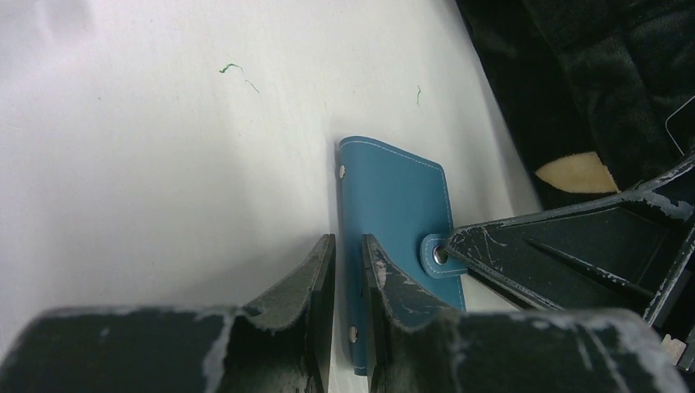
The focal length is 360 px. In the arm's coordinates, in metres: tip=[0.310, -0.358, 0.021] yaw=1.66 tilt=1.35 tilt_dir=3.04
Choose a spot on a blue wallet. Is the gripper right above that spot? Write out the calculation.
Blue wallet: pixel (397, 209)
Where the gripper would land: (328, 248)
Offset right in the image ~ 0.028 m
Offset up in the image ~ 0.021 m
Image right, in the arm's axes = (cos(yaw), sin(yaw)) = (cos(1.66), sin(1.66)) = (-0.089, 0.996)
Image up, in the arm's axes = (-sin(yaw), cos(yaw)) = (-0.996, -0.089)
Move = offset right * image right + offset up * image up = 0.028 * (-0.089, 0.996) + 0.021 * (-0.996, -0.089) = (-0.023, 0.026) m
New position = tip + move = (0.310, -0.358) + (-0.023, 0.026) = (0.287, -0.332) m
Length of the move = sqrt((-0.023)**2 + 0.026**2) = 0.035 m
Lined up (within 0.02 m)? 0.035 >= 0.02, so no
